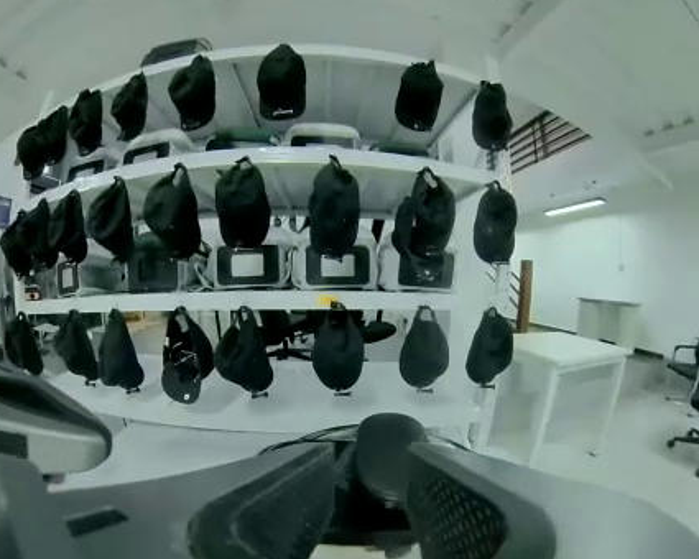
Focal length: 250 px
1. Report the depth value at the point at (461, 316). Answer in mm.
1131 millimetres
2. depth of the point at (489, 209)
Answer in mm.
690 millimetres
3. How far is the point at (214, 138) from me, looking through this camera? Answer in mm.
876 millimetres
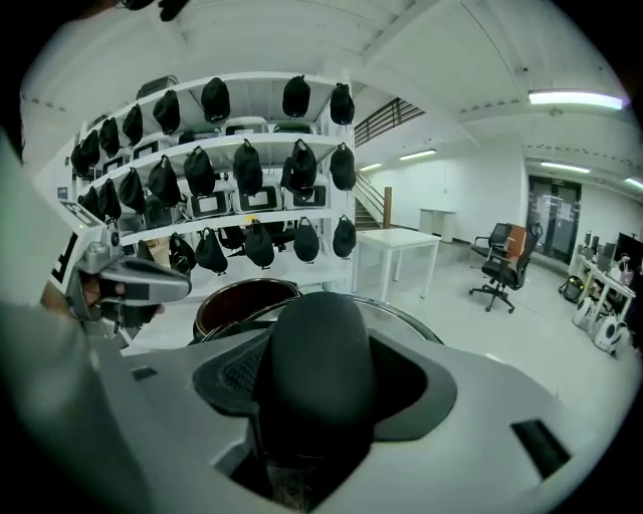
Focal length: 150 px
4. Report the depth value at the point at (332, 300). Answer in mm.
113 millimetres
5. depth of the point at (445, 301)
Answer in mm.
1507 millimetres
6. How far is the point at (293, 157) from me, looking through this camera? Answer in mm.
667 millimetres
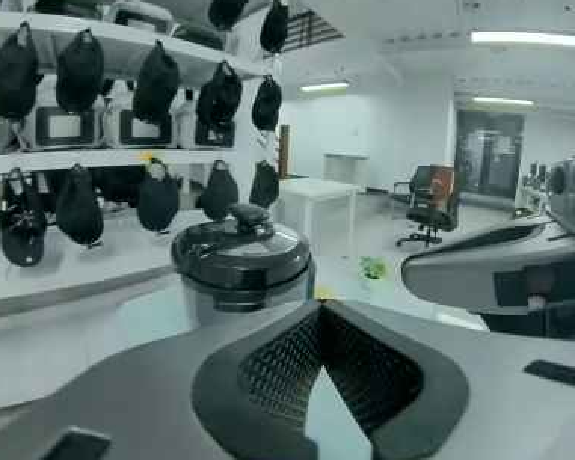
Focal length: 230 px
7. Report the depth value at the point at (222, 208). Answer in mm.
964 millimetres
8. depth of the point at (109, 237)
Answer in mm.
935 millimetres
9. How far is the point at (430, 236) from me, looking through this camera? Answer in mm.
2534 millimetres
